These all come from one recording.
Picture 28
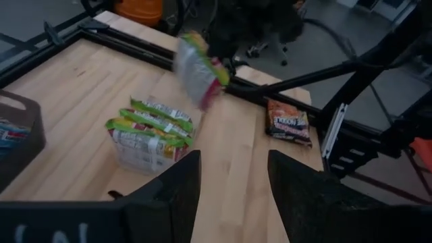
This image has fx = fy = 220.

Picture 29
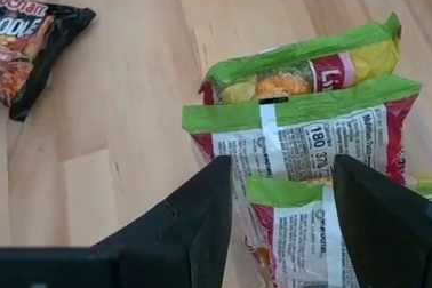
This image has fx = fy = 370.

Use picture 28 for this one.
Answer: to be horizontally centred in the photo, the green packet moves right.
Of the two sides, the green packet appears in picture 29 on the right.
